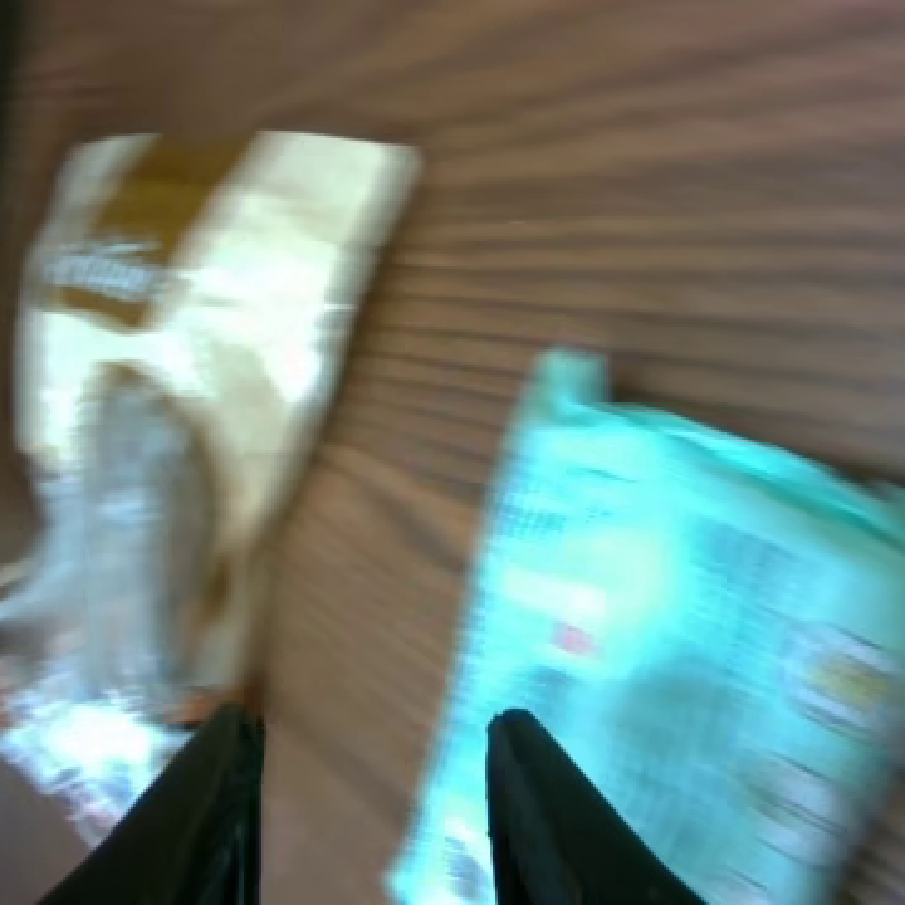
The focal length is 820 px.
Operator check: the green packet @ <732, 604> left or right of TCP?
Right
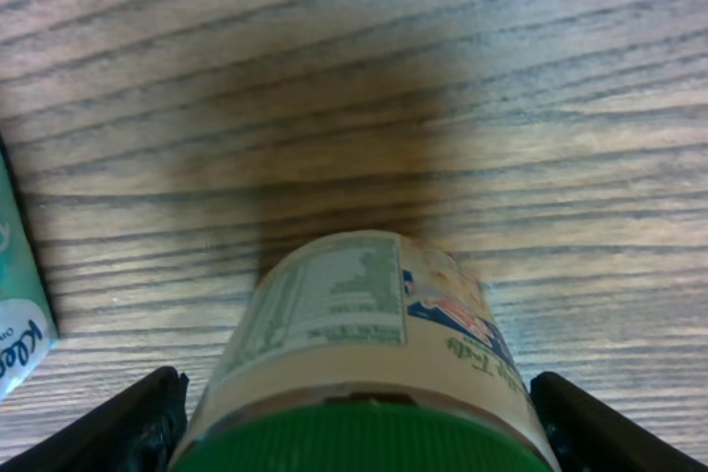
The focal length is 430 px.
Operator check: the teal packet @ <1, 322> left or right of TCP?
Left
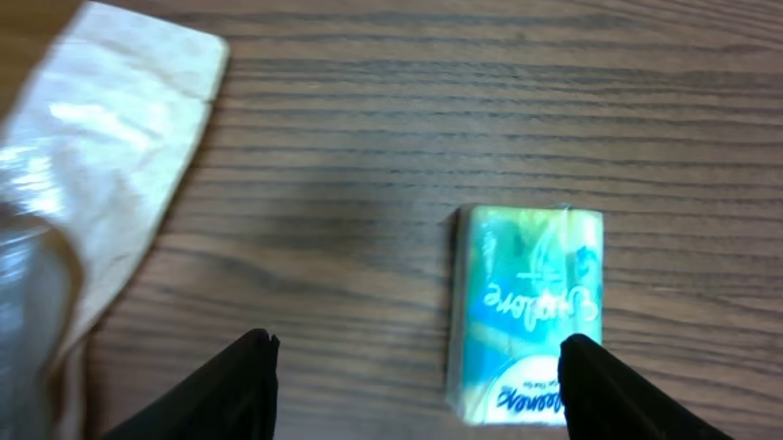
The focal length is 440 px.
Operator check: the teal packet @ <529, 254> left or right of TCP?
Right
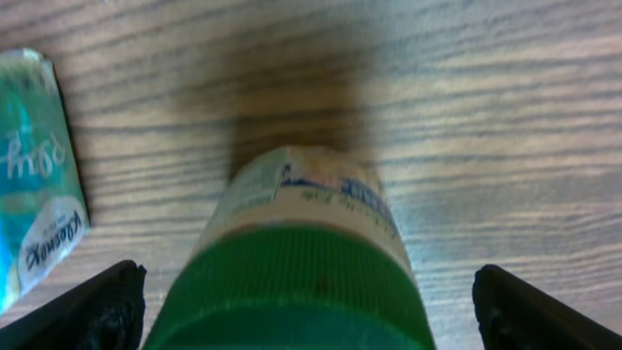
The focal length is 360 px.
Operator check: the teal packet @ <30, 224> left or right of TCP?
Left
